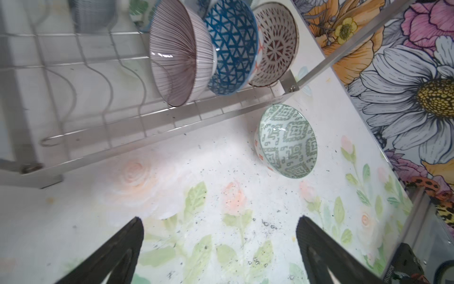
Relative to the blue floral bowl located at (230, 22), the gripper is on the left.
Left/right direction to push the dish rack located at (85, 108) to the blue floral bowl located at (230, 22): right.
